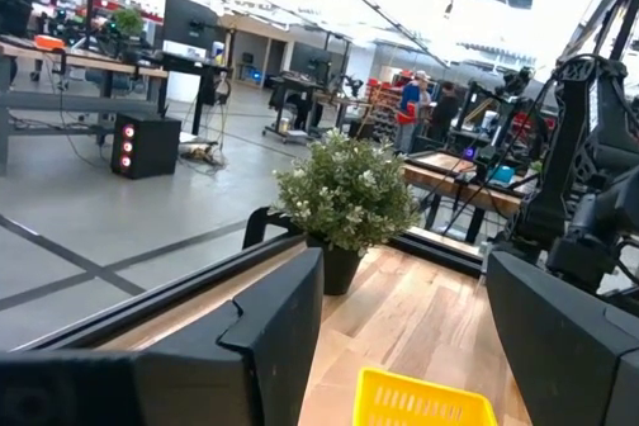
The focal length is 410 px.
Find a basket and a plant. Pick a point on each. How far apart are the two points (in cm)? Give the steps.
Basket: at (398, 400), depth ≈ 34.3 cm
Plant: at (344, 197), depth ≈ 49.8 cm
Gap in the image plane ≈ 18.1 cm
Depth gap = 49.8 - 34.3 = 15.5 cm
Straight-line distance = √(gap in the image plane² + depth gap²) = √(18.1² + 15.5²) = 23.8 cm
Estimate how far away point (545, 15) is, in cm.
441.1
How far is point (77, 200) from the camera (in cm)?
255.2
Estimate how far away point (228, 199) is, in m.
3.239
